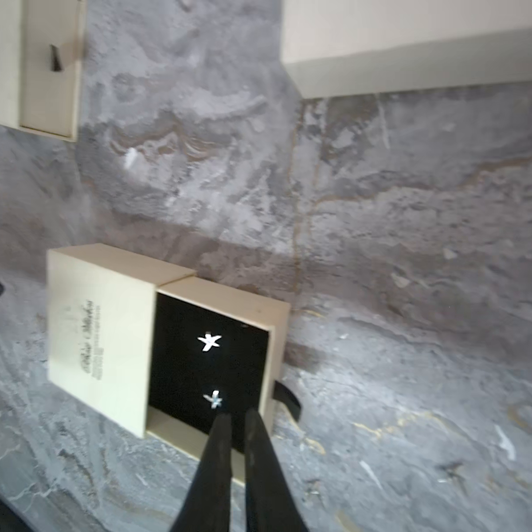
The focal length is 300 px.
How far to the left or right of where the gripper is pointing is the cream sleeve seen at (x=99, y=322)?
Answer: From here, 0.08 m left.
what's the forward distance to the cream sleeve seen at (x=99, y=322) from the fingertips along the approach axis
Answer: Something like 0.07 m.
